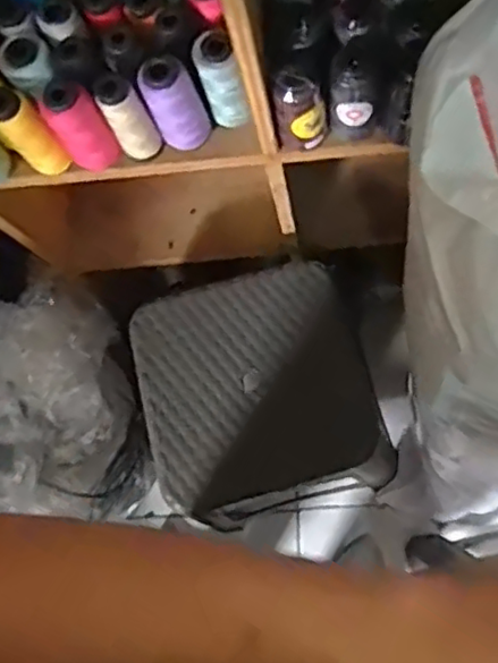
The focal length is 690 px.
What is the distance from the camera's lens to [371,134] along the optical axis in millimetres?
707

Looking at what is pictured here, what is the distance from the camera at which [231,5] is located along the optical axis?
49.0 cm

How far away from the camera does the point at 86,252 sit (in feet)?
3.470

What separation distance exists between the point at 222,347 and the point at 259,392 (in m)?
0.074

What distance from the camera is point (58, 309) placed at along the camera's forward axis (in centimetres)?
99.6

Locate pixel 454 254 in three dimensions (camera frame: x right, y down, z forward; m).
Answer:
(0.142, -0.054, 0.463)

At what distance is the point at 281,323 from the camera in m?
0.906

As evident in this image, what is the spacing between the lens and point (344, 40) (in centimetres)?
63.5

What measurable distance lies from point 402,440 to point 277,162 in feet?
2.290

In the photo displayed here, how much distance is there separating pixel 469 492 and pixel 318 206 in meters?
0.471

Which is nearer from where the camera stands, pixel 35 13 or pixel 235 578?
pixel 235 578

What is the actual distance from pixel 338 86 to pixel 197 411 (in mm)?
447

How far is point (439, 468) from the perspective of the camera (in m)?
0.950

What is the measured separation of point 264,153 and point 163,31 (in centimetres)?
15.4

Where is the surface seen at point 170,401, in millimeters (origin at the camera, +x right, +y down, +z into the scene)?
(-94, 85, 900)

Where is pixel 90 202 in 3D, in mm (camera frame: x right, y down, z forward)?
(-227, -192, 1036)

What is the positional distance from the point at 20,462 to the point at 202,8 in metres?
0.565

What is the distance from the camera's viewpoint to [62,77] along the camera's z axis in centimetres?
65.1

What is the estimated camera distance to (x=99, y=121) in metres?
0.667
